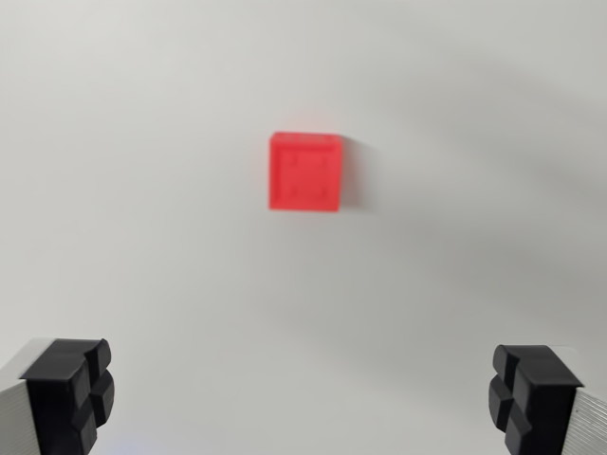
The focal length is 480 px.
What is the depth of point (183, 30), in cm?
37.8
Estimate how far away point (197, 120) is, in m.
0.397
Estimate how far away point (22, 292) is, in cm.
44.0
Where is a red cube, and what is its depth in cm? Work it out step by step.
Pixel: (304, 160)
Edge pixels: (270, 170), (340, 173)
Span in pixels = √((340 − 270)² + (173 − 170)²) = 70 px
Real span ≈ 5.2 cm
Distance from the camera = focal length × real span ÷ span in pixels = 480 × 5.2 ÷ 70 = 35.7 cm
